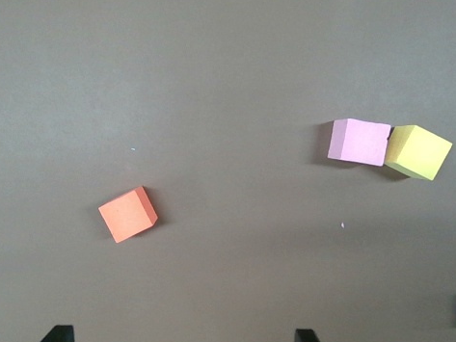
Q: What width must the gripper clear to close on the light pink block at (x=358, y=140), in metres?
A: approx. 0.078 m
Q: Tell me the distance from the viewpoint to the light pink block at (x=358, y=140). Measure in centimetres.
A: approx. 54.1 cm
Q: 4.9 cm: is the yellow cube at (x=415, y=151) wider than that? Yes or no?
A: yes
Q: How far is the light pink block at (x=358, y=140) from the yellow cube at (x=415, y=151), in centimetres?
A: approx. 8.6 cm
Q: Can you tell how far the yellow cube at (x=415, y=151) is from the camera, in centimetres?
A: approx. 54.0 cm
